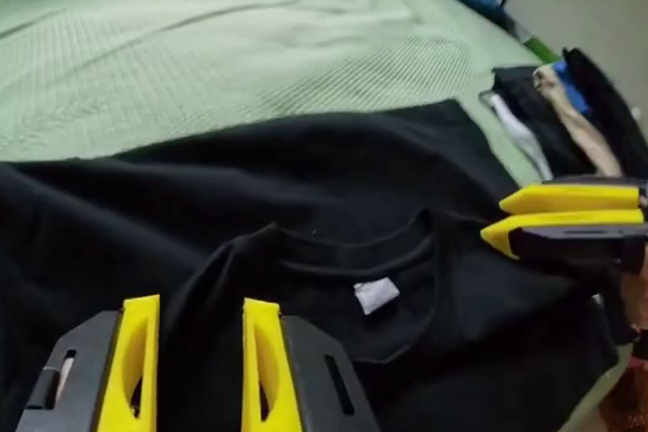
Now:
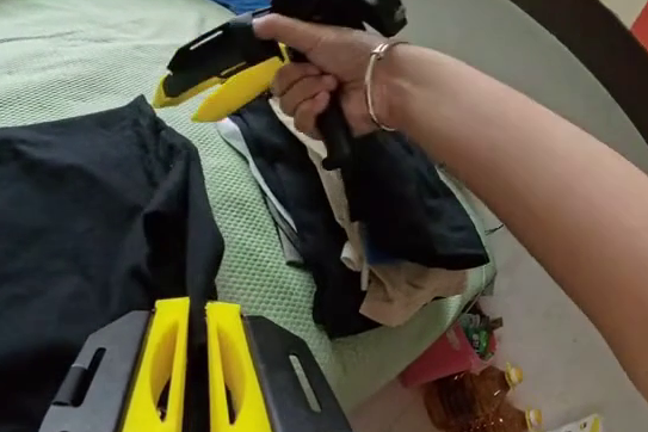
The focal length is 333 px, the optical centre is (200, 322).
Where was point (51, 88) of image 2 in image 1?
[353, 70]
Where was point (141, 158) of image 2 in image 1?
[485, 166]
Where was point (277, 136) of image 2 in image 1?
[572, 155]
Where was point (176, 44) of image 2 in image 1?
[406, 19]
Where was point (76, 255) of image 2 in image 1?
[480, 270]
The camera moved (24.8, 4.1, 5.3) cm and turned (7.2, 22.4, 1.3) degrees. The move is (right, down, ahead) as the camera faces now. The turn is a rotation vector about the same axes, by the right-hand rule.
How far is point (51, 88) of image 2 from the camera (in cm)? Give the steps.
In image 1: (353, 70)
Lens distortion: too large to triangulate
Depth ≈ 37.1 cm
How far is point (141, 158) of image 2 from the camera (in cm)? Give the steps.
In image 1: (485, 166)
Lens distortion: too large to triangulate
Depth ≈ 33.5 cm
